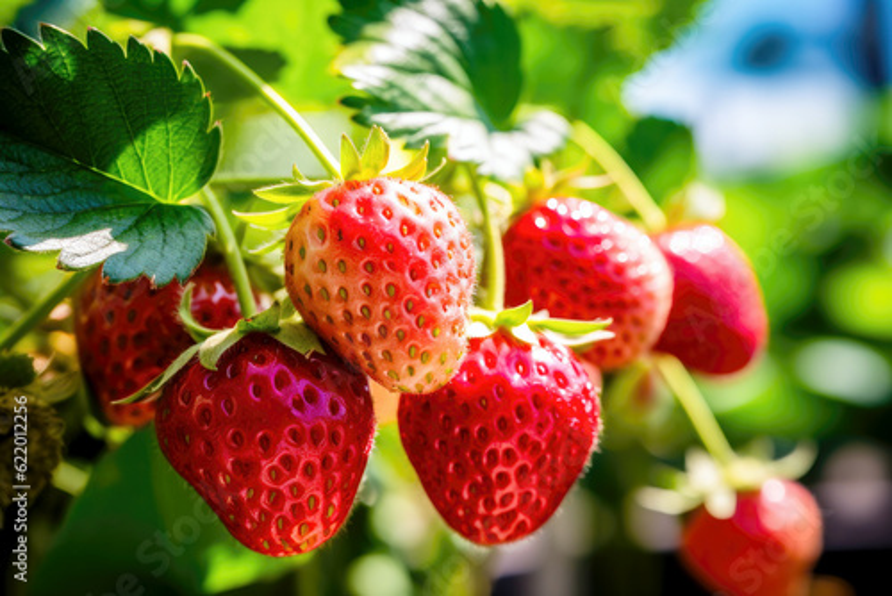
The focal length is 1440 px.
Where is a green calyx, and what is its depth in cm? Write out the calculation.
Position in the image: (229, 338)
Opposite edges: (115, 402), (300, 318)
Size in the image = √((300 - 115)² + (402 - 318)²) = 203 px
Physical size ≈ 3.4 cm
Distance = focal length × physical size / size in the image = 1440 × 3.4 / 203 = 24.1 cm
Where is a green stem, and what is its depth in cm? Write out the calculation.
Position in the image: (264, 95)
Opposite edges: (177, 34), (339, 166)
Size in the image = √((339 - 177)² + (166 - 34)²) = 209 px
Physical size ≈ 3.6 cm
Distance = focal length × physical size / size in the image = 1440 × 3.6 / 209 = 24.8 cm
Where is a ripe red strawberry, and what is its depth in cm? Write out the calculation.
Position in the image: (270, 441)
Opposite edges: (189, 364), (346, 514)
Size in the image = √((346 - 189)² + (514 - 364)²) = 217 px
Physical size ≈ 3.5 cm
Distance = focal length × physical size / size in the image = 1440 × 3.5 / 217 = 23.2 cm
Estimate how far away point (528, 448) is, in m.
0.25
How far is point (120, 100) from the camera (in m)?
0.23
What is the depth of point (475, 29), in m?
0.29
